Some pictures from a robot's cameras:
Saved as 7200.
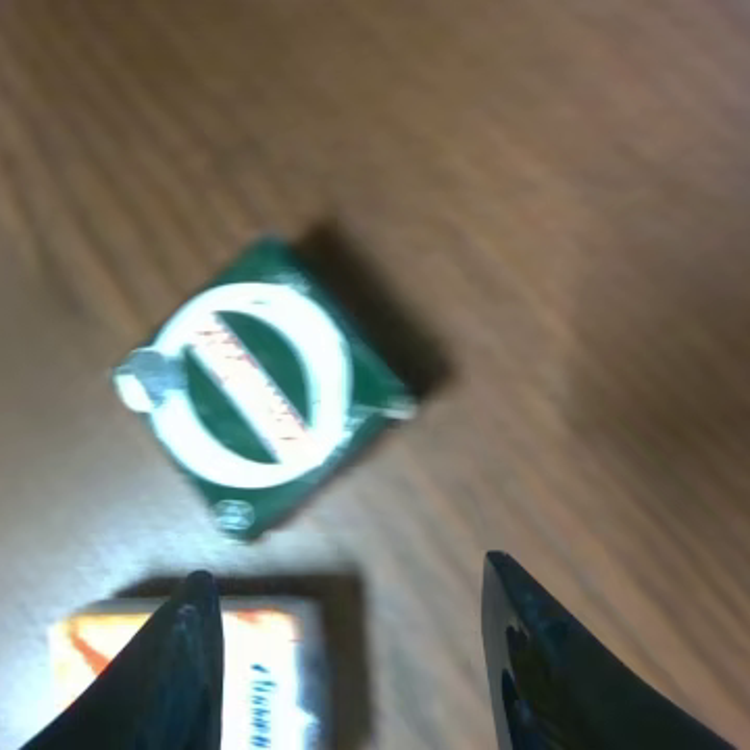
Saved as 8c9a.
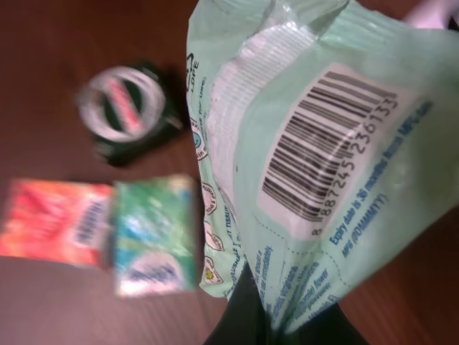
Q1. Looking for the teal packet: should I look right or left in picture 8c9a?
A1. Left.

